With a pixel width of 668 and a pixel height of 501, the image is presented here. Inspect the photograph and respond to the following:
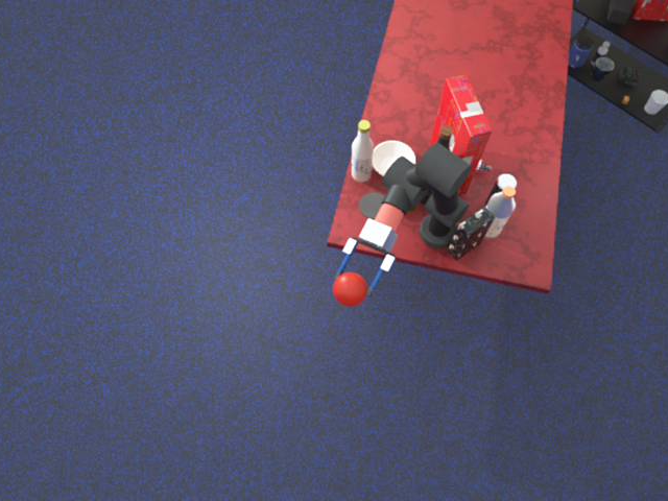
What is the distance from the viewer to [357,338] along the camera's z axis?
2024 millimetres

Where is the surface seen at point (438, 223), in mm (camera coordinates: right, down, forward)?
(279, -70, 1364)

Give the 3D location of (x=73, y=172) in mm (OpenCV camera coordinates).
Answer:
(-1196, -357, 2377)

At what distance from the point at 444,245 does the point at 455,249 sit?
43 mm

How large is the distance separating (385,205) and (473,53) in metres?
0.94

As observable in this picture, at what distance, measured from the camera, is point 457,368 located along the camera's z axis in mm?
1967

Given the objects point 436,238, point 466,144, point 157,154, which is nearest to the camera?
point 466,144

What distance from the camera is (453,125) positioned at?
1.35 metres

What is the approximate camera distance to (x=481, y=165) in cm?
153.5

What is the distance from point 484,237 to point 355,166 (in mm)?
420

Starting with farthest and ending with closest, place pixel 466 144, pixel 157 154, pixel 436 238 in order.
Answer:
pixel 157 154
pixel 436 238
pixel 466 144

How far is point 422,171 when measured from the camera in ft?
3.43

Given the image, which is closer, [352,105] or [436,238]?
[436,238]

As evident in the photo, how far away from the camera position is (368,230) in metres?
1.10

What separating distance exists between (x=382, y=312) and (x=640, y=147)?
1456 millimetres

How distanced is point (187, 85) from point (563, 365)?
7.028 feet

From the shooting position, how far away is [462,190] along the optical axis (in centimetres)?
150.0

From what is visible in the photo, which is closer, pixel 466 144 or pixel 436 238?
pixel 466 144

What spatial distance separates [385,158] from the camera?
157.7cm

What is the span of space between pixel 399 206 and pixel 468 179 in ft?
1.42

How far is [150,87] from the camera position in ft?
8.47

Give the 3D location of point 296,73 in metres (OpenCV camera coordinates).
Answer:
(-0.185, -0.893, 2.602)
